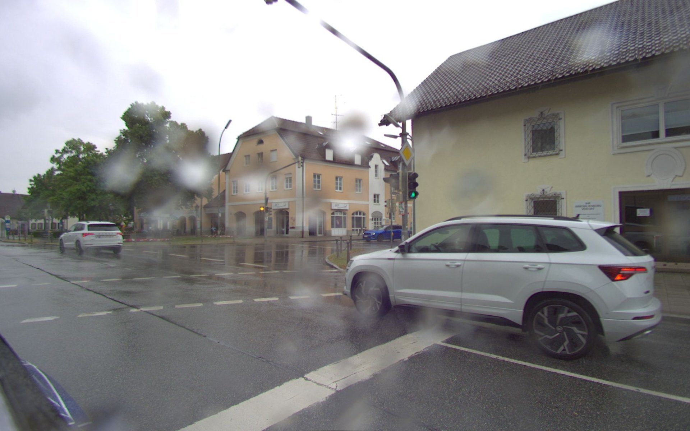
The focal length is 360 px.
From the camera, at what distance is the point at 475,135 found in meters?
14.4

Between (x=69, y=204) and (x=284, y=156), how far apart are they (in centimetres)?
2937

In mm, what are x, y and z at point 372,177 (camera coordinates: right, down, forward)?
(4012, -4282, 43166)

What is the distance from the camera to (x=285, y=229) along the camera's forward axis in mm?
39699

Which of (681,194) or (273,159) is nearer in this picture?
(681,194)

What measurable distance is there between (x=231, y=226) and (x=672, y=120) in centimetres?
3986

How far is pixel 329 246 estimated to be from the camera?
126 feet

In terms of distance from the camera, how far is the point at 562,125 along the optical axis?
12388 mm

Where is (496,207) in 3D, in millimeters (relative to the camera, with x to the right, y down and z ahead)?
(6050, -272, 13827)

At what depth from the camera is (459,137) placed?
1485cm

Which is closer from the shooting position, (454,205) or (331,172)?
(454,205)

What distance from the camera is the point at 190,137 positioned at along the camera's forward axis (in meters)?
35.9

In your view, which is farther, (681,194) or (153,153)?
(153,153)

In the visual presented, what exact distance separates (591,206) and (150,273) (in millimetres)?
14240

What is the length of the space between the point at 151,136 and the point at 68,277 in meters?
29.0

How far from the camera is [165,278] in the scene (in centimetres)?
982

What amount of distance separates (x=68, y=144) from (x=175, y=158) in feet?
115

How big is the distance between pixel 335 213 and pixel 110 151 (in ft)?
77.6

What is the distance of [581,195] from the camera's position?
11962 millimetres

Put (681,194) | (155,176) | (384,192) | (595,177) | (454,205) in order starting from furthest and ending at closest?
(384,192) → (155,176) → (454,205) → (595,177) → (681,194)

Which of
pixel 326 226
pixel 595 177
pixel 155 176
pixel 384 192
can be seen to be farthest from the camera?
pixel 384 192

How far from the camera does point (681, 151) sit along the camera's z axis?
10322 millimetres

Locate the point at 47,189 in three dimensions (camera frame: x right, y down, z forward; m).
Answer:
(-48.75, -3.99, 59.84)
